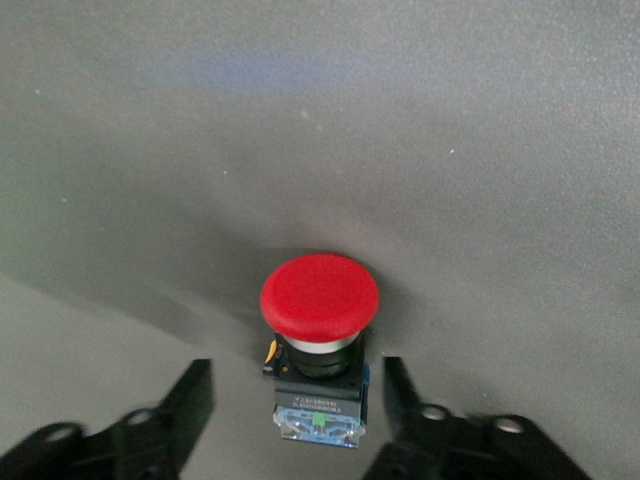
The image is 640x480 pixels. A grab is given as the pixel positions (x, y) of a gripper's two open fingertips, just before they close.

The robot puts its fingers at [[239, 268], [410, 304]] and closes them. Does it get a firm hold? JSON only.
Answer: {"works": true}

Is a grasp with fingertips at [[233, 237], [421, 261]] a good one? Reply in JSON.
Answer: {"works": false, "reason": "slips"}

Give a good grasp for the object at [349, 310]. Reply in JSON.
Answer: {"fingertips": [[238, 271], [416, 290]]}

